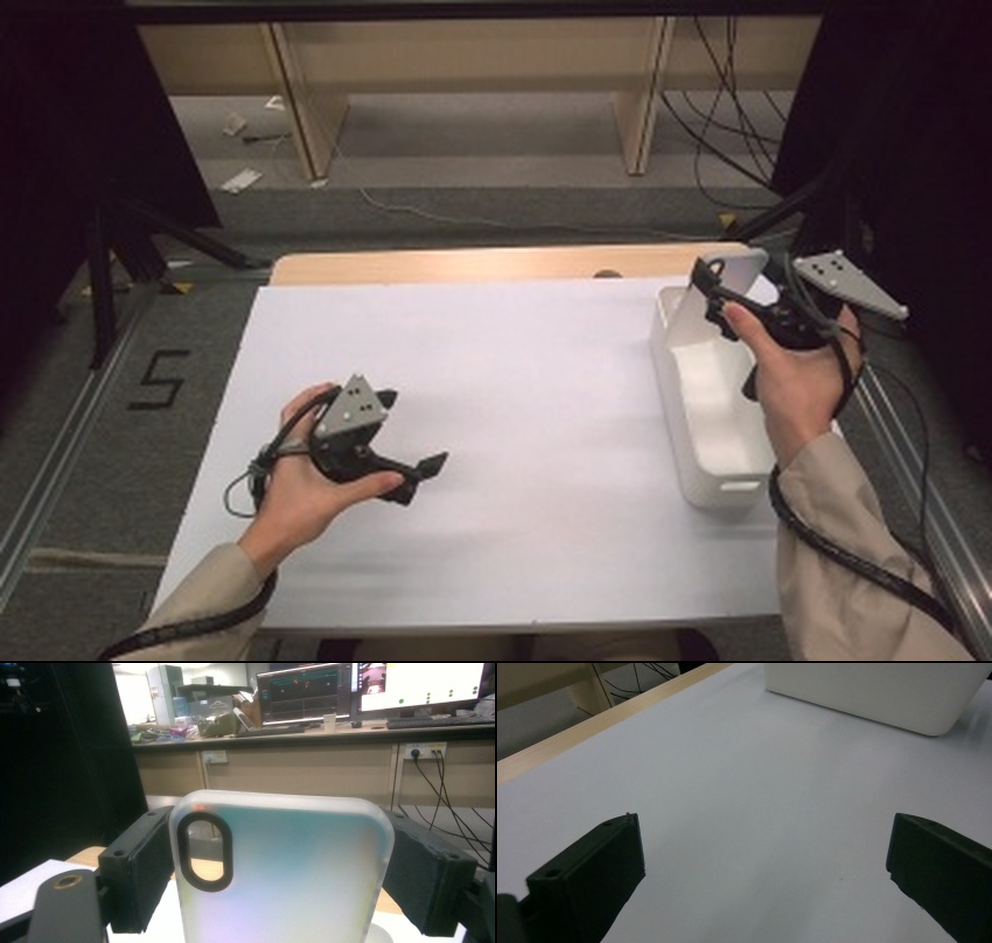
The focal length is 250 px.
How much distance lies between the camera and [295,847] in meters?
0.079

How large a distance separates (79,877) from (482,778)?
5.531 feet

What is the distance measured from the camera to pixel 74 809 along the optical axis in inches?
54.44

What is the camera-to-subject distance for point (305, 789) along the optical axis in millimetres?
1593

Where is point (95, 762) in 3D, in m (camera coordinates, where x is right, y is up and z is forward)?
(-0.832, 0.222, 1.377)

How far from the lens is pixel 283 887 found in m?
0.085

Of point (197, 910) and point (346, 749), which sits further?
point (346, 749)

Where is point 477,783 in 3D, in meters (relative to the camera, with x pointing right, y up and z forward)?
(1.143, 0.098, 1.255)

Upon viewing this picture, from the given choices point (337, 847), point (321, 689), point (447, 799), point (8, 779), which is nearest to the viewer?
point (337, 847)

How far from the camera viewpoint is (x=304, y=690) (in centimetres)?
165.6

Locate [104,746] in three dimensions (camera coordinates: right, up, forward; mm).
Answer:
(-766, 305, 1351)

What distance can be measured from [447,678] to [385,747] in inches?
23.42

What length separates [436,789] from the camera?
1315 millimetres

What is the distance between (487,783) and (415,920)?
5.338 ft

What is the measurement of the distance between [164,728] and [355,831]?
2.099m

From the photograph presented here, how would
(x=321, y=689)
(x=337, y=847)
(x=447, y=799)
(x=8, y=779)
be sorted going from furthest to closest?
1. (x=321, y=689)
2. (x=447, y=799)
3. (x=8, y=779)
4. (x=337, y=847)

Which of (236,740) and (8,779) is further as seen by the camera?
(236,740)

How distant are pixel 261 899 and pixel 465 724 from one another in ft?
4.856

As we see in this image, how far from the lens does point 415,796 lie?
1380 millimetres

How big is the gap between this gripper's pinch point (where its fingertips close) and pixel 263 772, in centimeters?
153.4

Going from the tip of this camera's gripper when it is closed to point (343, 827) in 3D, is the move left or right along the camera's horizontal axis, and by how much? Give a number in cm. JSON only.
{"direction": "right", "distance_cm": 2.0}

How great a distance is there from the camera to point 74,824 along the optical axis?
1.389 m

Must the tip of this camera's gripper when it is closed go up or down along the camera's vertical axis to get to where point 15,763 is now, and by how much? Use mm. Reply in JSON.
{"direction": "up", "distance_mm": 182}

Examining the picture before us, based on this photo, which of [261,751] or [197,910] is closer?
[197,910]

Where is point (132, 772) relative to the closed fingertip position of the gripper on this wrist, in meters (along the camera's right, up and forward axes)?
(-0.639, 0.178, 1.274)

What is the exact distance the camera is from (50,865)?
55.1cm

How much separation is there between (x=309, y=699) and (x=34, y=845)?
1.737 meters
